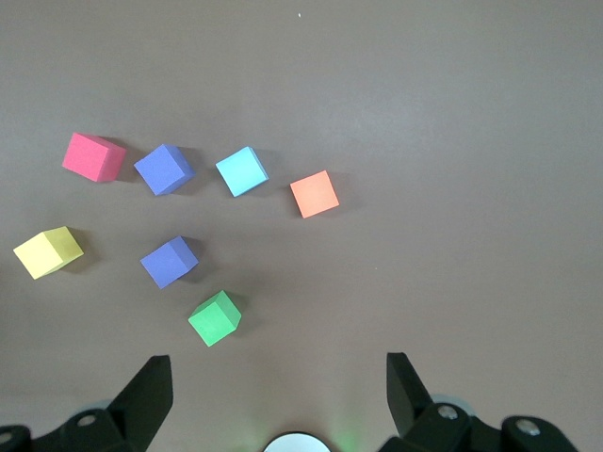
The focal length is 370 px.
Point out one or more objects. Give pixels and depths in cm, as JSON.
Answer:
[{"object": "green cube", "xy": [215, 318], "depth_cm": 62.2}]

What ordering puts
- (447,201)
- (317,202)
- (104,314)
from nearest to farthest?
(317,202)
(447,201)
(104,314)

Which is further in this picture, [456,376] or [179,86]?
[456,376]

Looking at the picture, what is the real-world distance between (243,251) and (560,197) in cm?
57.2

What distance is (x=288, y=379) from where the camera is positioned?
0.703 metres

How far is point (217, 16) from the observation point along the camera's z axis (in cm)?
60.0

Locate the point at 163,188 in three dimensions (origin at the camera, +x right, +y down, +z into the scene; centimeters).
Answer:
(-22.6, -6.3, 58.8)

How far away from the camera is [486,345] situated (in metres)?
0.686

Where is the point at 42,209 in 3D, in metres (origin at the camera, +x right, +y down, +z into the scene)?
(-0.474, -0.033, 0.656)

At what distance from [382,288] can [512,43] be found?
469 mm

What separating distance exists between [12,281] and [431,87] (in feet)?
2.743

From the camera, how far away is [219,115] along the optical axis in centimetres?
62.6

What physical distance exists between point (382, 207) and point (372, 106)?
6.84 inches

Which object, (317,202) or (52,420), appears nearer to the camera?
(317,202)

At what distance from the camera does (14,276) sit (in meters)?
0.677

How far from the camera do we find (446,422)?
0.100 metres

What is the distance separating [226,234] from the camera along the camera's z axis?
0.660m

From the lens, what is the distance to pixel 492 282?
2.184 feet
